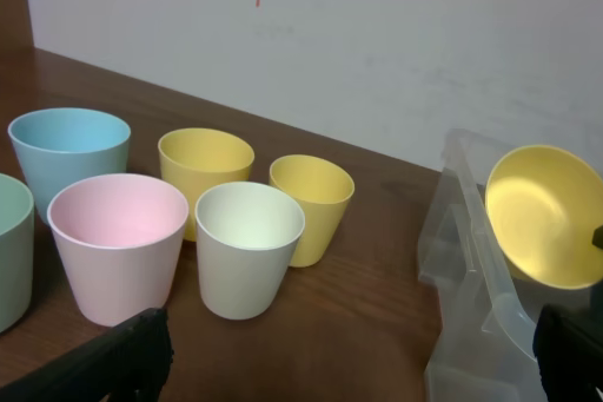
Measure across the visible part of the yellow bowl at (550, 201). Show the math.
True span ≈ 11.5 cm
Opposite edges: (548, 284), (554, 148)
Span in the image = √((554 − 548)² + (284 − 148)²) = 136 px
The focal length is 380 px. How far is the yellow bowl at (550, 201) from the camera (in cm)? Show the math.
Distance from the camera = focal length × true span / span in the image = 380 × 11.5 / 136 = 32.1 cm
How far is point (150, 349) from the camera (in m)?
0.086
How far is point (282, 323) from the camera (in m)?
0.299
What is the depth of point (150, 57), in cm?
61.7
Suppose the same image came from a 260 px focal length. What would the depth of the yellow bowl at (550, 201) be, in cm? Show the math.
Distance from the camera = focal length × true span / span in the image = 260 × 11.5 / 136 = 22.0 cm
